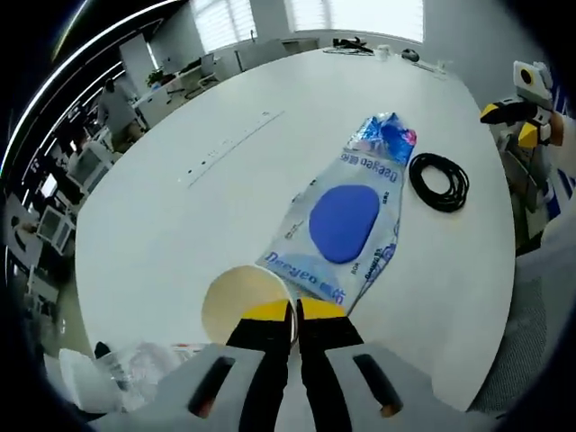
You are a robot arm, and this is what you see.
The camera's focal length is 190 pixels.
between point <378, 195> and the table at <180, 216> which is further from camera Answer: table at <180, 216>
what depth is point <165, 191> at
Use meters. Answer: 0.318
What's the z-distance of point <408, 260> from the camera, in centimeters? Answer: 18.8
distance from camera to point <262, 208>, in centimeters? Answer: 25.7
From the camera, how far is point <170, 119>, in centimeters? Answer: 58.1
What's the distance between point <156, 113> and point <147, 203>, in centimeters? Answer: 278.2
